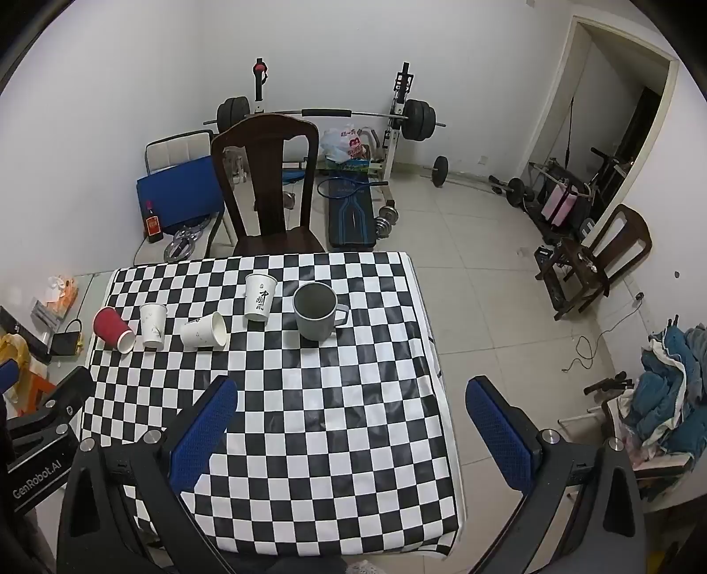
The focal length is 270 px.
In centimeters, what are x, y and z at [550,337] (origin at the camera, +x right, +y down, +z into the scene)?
(146.2, 26.8, 154.4)

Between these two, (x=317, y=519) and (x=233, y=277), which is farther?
(x=233, y=277)

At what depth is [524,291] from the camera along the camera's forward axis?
1738 millimetres

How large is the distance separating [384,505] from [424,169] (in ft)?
8.567

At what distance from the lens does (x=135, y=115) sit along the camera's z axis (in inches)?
27.67

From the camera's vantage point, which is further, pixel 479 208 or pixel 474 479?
pixel 479 208

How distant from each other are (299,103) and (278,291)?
190.5 centimetres

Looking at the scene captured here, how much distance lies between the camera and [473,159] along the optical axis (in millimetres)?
2198

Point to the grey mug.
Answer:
[315, 311]

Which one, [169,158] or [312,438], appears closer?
[312,438]

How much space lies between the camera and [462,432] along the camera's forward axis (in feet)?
3.762

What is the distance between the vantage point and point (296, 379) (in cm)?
40.8

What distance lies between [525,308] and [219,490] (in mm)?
1998

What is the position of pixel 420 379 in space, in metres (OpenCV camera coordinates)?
(0.131, 0.132, 0.438)

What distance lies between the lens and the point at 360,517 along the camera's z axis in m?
0.301

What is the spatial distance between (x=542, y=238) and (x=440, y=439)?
2.582 m

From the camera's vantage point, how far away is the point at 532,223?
7.502 feet

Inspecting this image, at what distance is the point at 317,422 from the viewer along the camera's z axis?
0.375 m
